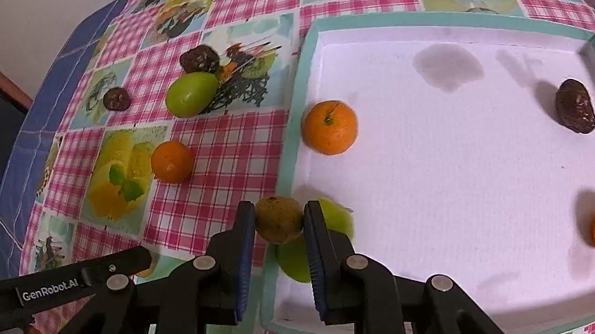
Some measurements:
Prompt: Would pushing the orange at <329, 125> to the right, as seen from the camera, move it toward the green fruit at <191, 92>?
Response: no

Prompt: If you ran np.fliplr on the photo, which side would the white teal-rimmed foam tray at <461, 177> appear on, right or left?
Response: left

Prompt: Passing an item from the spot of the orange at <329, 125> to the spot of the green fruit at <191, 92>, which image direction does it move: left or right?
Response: left

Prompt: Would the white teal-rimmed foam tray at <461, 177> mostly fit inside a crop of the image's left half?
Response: no

